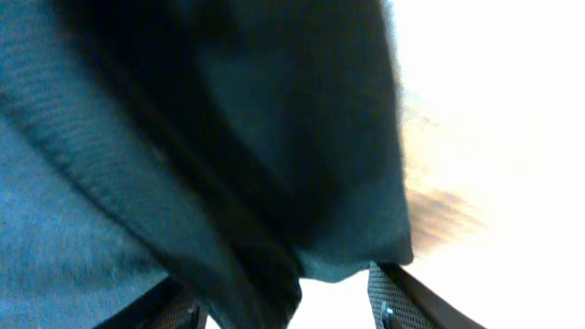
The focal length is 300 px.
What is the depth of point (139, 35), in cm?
8.6
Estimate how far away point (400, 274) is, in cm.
7.6
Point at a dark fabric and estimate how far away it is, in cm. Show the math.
Position in the image: (244, 83)
Edges: (49, 164), (400, 164)
Apparent size = 400 − 49 = 351 px
True size ≈ 11.4 cm
Distance = focal length × true size / apparent size = 300 × 11.4 / 351 = 9.7 cm
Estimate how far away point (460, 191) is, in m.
0.090
